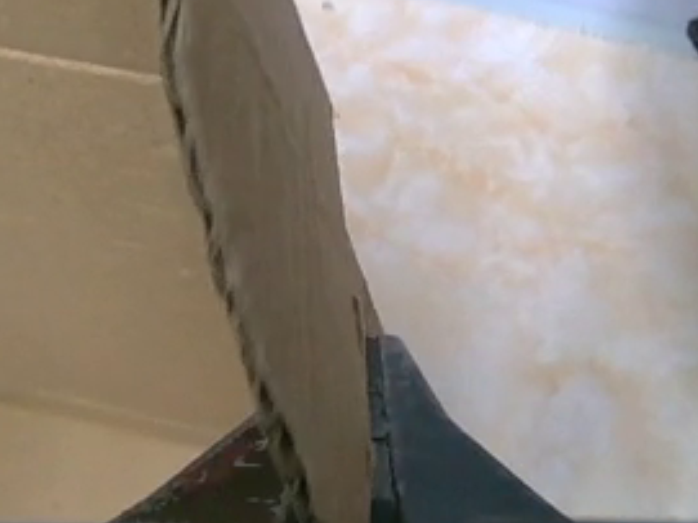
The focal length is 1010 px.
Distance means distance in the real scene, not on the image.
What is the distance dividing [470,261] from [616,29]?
0.128 metres

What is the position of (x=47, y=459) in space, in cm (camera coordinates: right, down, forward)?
(-8.5, 5.6, 28.9)

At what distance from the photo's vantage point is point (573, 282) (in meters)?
0.394

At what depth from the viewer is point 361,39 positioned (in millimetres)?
455

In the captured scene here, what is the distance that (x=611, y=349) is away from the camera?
38.1 centimetres

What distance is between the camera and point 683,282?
1.272ft

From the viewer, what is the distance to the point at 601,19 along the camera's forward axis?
442mm

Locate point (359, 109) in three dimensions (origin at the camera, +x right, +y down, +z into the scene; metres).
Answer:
(0.005, -0.066, 0.439)

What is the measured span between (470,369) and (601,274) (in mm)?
64

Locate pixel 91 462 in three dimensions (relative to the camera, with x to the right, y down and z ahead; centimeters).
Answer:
(-7.2, 5.6, 28.6)

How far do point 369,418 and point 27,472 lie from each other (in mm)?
206

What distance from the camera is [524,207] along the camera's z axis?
410mm

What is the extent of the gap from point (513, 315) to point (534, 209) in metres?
0.047

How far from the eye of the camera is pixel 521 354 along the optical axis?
38.5 cm

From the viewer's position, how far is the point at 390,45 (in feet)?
1.480

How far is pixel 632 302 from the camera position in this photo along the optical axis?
0.387 m

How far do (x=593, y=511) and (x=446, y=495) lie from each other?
0.290m
